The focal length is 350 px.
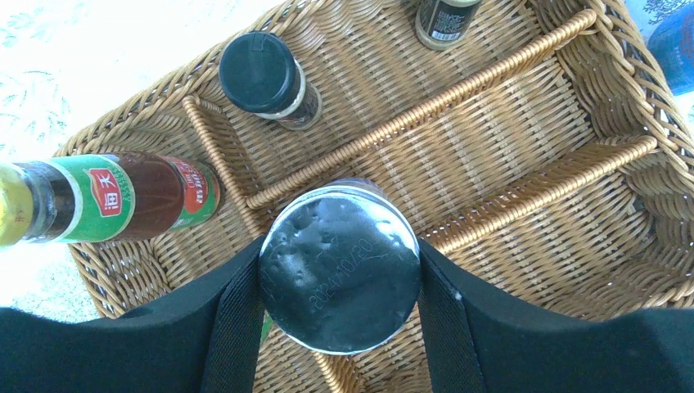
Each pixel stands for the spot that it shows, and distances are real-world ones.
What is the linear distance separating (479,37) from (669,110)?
13.2 centimetres

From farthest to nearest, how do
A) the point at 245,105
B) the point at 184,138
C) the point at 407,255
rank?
the point at 184,138
the point at 245,105
the point at 407,255

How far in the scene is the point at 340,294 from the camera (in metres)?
0.117

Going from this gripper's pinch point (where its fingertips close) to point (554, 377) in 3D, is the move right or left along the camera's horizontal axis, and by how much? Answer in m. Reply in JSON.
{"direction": "right", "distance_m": 0.033}

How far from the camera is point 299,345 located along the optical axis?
0.974 feet

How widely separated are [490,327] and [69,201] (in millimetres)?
153

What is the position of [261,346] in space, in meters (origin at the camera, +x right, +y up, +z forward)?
(-0.074, -0.125, 0.298)

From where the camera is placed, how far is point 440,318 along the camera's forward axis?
0.099 metres

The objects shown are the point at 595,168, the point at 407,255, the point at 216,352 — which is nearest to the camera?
the point at 216,352

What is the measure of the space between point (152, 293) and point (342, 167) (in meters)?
0.185

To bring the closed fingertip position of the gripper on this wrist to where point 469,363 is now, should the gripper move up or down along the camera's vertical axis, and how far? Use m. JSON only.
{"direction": "down", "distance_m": 0.018}

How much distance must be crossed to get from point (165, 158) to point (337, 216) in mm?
154

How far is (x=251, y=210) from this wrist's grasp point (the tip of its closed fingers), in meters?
0.115

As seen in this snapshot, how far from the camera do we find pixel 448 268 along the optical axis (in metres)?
0.107

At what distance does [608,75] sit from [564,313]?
0.544 feet

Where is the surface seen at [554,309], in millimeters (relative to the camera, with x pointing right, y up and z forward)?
(154, -81, 261)

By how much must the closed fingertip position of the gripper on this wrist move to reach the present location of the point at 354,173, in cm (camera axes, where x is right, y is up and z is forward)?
(0.7, 4.0, 13.8)

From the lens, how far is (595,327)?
1.70 inches

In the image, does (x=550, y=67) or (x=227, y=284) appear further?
(x=550, y=67)

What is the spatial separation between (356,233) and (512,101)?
221 millimetres

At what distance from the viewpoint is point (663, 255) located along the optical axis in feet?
0.810

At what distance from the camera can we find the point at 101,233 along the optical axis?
157 millimetres

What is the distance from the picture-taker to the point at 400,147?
0.281 metres

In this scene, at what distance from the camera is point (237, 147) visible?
0.286 metres

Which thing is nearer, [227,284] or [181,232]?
[227,284]

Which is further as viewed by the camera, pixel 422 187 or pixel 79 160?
pixel 422 187

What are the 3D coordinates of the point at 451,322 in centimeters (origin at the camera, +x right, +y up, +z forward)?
(2.7, -3.2, 9.1)
